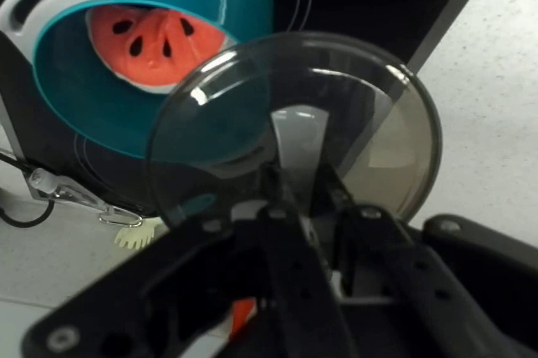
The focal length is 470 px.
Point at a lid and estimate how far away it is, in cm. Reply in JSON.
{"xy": [304, 100], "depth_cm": 16.3}
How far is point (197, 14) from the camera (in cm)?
18.1
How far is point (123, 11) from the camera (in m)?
0.258
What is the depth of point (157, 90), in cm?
26.1
